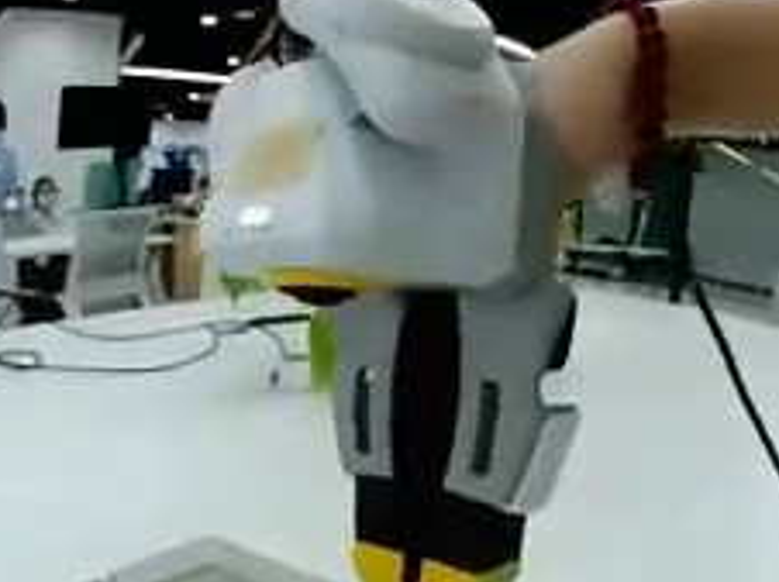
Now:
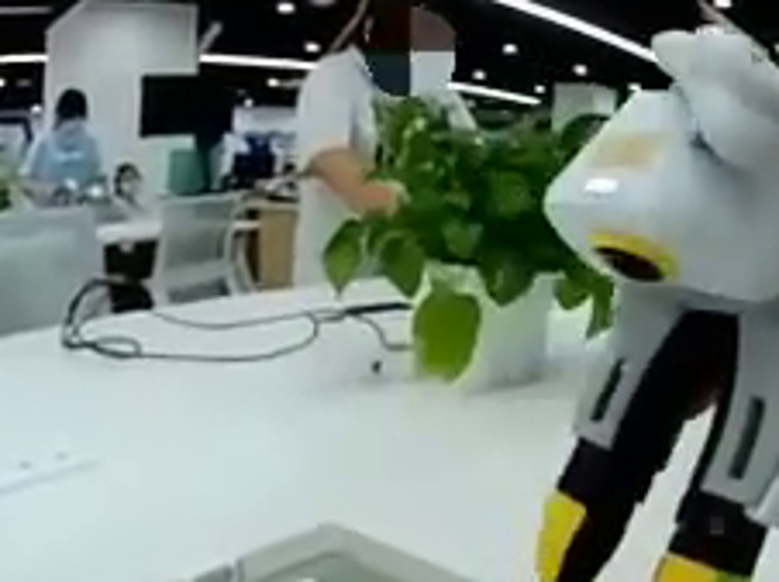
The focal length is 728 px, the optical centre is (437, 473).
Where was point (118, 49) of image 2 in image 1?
[41, 60]
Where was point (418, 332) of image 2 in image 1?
[312, 343]
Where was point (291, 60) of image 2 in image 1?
[210, 74]
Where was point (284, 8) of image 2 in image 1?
[207, 21]
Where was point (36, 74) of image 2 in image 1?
out of view
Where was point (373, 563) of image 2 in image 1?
[253, 576]
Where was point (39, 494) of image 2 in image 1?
out of view
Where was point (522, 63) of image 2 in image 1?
hidden
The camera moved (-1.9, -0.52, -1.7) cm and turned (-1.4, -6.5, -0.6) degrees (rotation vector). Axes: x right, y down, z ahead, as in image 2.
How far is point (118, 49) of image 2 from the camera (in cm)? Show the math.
In image 1: (41, 60)
Lens distortion: too large to triangulate
Depth ≈ 442.3 cm
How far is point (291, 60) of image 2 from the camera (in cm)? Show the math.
In image 1: (210, 74)
Lens distortion: too large to triangulate
Depth ≈ 530.3 cm
